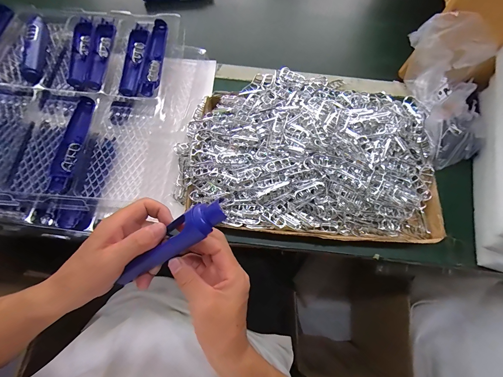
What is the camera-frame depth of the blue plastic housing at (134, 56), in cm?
50.6
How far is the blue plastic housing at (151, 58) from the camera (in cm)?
50.0
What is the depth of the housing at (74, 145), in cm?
43.9
